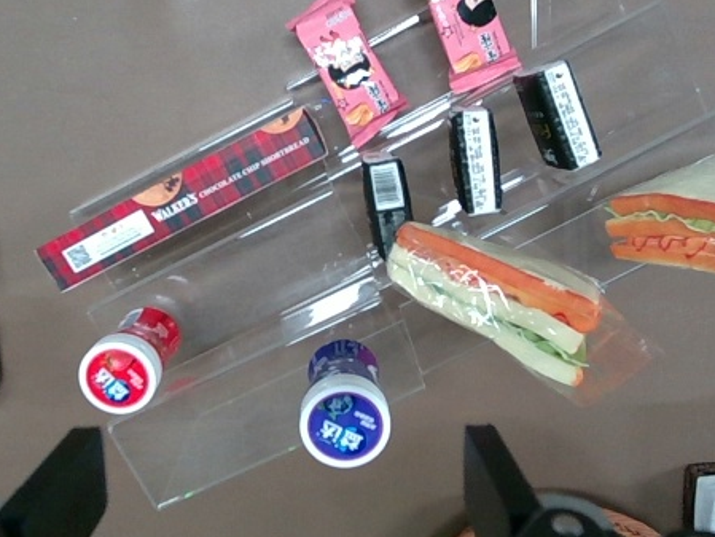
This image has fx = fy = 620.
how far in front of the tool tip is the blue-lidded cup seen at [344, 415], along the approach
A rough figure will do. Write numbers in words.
twenty centimetres
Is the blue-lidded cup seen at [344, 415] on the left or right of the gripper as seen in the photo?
right
